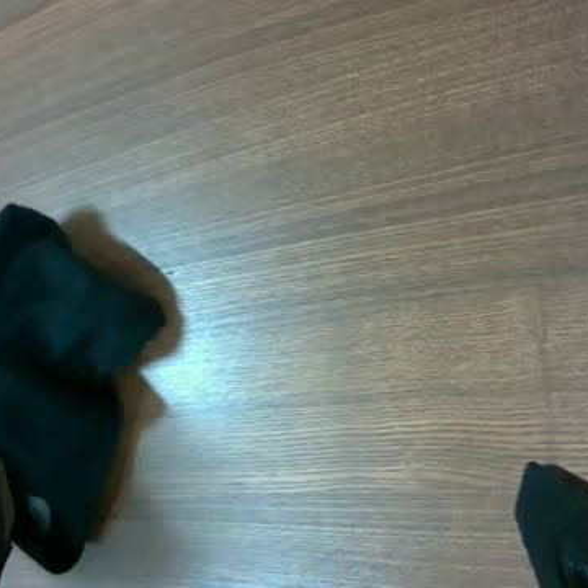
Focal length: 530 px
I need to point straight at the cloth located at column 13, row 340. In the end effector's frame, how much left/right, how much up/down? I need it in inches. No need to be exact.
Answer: 7 to the left; 4 down
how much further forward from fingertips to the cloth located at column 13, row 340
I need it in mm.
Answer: 237
